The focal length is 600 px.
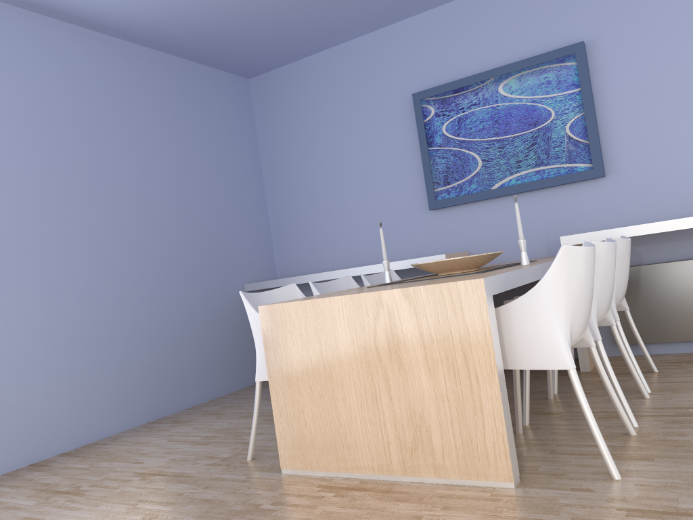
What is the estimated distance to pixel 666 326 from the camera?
12.4ft

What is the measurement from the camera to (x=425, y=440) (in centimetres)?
219

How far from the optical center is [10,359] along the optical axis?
3338 millimetres

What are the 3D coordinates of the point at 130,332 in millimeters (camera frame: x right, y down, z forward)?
(-1449, 489, 4036)

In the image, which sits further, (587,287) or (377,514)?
(587,287)

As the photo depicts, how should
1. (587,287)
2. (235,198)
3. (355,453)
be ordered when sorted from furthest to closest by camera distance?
(235,198) → (355,453) → (587,287)

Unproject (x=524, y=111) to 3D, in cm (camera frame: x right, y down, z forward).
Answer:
(124, -103, 417)

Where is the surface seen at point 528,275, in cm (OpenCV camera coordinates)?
(77, 7, 253)

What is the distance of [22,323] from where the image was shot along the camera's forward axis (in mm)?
3423

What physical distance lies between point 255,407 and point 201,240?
2205 millimetres

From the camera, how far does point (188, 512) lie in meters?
2.25

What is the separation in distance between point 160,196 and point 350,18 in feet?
6.36

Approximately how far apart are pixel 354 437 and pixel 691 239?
2676 mm

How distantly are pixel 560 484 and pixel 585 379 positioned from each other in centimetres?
161

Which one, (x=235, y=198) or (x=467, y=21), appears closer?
(x=467, y=21)

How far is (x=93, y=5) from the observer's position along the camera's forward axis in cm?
376

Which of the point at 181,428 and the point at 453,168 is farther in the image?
the point at 453,168

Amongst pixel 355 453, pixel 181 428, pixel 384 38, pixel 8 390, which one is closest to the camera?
pixel 355 453

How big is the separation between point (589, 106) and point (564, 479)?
2.73 metres

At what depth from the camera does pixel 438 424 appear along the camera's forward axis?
2.16 metres

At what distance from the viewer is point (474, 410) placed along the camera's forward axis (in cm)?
209

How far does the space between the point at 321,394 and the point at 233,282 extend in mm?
2693

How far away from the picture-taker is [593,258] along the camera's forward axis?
2212mm
